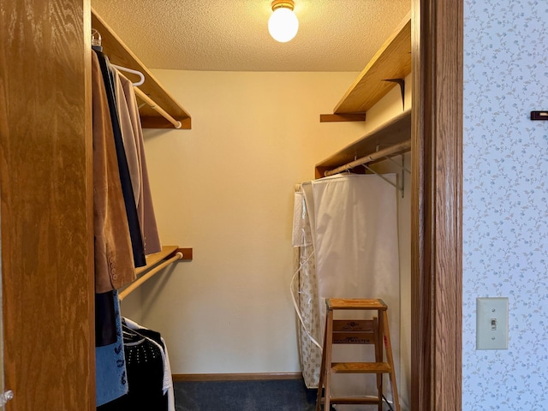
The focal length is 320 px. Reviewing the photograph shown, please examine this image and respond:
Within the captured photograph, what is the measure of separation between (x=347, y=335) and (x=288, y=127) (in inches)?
61.8

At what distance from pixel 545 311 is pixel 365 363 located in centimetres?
121

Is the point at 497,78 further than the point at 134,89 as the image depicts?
No

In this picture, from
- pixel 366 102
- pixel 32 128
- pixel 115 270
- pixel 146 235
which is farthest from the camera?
pixel 366 102

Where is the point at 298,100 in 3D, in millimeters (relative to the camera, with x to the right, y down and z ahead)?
(194, -834, 2525)

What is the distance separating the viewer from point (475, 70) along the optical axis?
0.69 m

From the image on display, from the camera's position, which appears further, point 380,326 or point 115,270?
point 380,326

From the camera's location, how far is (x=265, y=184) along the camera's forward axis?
8.35 ft

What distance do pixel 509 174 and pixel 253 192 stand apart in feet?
6.47

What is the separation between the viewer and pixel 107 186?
920mm

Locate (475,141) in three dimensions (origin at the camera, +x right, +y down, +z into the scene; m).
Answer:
(0.44, -0.14, 0.69)

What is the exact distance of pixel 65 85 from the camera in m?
0.74

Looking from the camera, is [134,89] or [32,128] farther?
[134,89]

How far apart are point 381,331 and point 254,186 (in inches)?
54.1

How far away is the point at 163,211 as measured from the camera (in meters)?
2.52

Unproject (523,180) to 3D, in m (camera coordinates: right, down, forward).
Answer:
(0.55, -0.06, 0.70)

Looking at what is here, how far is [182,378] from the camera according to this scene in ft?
8.18

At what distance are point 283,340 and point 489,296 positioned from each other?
2.09 metres

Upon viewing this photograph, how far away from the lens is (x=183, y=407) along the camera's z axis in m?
2.18

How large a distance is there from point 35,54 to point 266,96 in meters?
2.00

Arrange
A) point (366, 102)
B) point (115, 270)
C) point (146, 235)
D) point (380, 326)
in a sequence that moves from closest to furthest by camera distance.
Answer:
point (115, 270)
point (146, 235)
point (380, 326)
point (366, 102)

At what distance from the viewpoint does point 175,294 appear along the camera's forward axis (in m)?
2.53

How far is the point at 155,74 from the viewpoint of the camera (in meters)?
2.47
